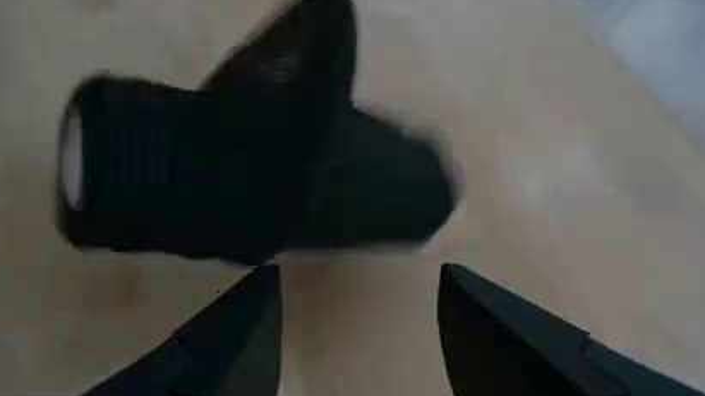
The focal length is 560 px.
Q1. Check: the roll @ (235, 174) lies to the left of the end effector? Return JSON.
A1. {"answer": true}

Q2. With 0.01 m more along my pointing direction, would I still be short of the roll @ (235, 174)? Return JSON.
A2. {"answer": true}

